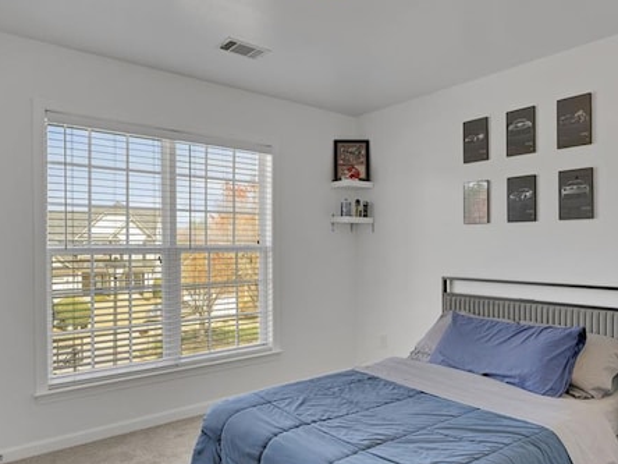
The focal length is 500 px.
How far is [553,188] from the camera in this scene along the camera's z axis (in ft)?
10.5

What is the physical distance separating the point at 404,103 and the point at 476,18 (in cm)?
158

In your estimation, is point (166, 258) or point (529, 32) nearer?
point (529, 32)

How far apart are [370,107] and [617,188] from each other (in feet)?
7.34

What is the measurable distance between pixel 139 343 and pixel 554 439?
8.99ft

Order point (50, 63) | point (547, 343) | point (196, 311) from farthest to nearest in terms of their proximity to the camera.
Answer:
point (196, 311) → point (50, 63) → point (547, 343)

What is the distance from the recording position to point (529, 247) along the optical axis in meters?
3.35

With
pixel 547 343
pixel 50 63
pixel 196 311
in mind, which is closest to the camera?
pixel 547 343

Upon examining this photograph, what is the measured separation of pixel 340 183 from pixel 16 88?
8.04 ft

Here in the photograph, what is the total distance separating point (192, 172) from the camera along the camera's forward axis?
3.88m

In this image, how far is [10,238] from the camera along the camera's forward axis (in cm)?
316

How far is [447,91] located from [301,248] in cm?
178

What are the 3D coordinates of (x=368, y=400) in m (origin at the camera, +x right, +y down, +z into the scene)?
(0.31, 0.86, 2.53)

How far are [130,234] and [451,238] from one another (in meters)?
2.38

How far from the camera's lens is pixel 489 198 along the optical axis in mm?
3609

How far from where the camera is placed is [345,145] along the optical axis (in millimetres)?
4624

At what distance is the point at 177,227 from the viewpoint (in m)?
3.80

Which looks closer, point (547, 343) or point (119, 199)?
point (547, 343)

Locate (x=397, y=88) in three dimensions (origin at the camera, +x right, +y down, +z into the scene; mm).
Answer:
(703, -1132, 3932)

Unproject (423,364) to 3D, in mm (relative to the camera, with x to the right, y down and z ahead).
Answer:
(744, 855, 3166)

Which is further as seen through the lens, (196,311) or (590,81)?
(196,311)

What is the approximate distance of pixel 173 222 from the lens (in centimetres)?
377

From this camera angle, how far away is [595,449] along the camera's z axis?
7.30ft
